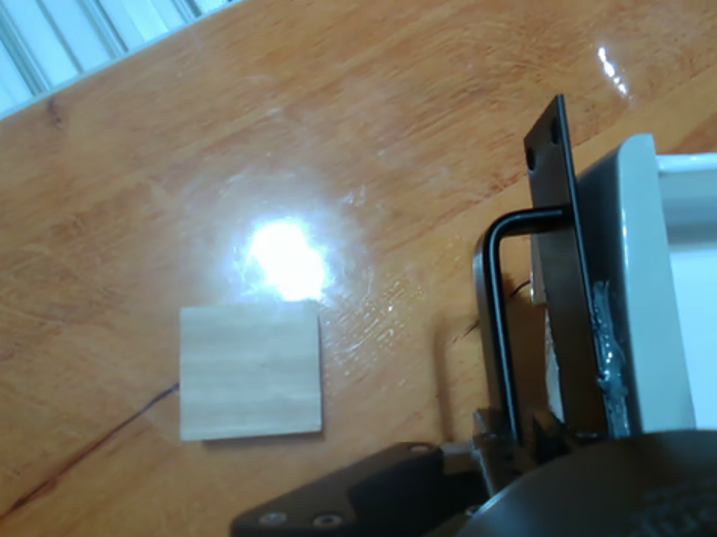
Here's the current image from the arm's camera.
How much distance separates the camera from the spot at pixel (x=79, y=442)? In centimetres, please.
Approximately 35.0 centimetres.
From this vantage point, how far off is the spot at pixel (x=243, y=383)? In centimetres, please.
30.3 centimetres or so.
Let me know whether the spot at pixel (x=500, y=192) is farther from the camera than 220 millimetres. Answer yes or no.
yes
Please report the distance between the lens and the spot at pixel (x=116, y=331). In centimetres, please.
Roughly 36.0 centimetres.
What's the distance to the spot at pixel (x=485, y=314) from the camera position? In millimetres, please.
Estimated at 215 millimetres.
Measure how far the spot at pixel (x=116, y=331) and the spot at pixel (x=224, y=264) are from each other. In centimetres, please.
Straight line: 6.3 centimetres.
